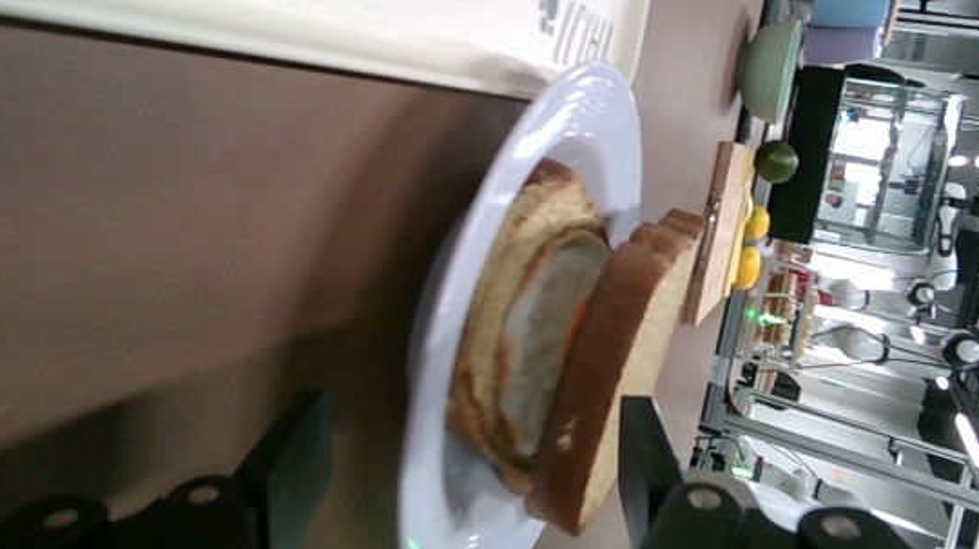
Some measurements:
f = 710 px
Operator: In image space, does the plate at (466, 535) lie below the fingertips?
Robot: Yes.
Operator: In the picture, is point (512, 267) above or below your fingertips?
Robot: Above.
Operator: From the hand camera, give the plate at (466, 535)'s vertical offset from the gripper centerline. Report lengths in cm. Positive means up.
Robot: -7.5
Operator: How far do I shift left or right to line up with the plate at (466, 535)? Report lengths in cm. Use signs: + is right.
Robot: -0.9
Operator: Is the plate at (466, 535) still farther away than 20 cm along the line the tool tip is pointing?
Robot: No.
